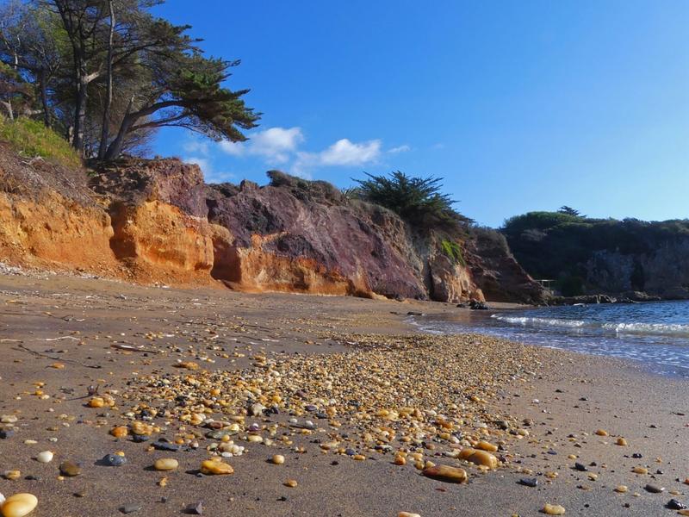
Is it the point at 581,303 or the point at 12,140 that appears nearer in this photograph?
the point at 12,140

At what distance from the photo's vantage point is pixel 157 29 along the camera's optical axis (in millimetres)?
17047

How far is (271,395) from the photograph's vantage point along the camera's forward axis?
3598mm

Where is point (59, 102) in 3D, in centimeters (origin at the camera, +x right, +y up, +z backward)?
(-1171, 639, -2055)

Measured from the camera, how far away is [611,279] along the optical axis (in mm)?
58688

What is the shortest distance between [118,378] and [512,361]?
5334 millimetres

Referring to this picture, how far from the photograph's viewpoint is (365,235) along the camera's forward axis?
82.8 feet

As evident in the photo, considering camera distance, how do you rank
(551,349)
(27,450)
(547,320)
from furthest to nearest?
(547,320)
(551,349)
(27,450)

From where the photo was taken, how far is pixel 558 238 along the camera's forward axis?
6344cm

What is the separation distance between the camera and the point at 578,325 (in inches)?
618

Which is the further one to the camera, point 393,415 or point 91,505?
point 393,415

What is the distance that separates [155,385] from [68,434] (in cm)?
113

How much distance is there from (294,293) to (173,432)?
1659 cm

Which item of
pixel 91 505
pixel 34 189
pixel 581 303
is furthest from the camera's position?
pixel 581 303

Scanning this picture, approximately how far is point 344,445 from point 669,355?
787 cm

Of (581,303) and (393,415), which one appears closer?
(393,415)

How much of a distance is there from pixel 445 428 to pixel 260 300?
11.5 metres

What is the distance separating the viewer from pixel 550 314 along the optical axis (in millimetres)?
22062

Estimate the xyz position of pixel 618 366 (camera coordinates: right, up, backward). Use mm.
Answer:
(3863, -1522, -7035)

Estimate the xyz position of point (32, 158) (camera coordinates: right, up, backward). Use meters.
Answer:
(-7.62, 2.43, -12.20)

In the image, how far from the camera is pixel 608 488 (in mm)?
2531

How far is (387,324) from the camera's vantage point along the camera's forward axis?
39.8 feet

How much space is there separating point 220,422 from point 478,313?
20.3 m
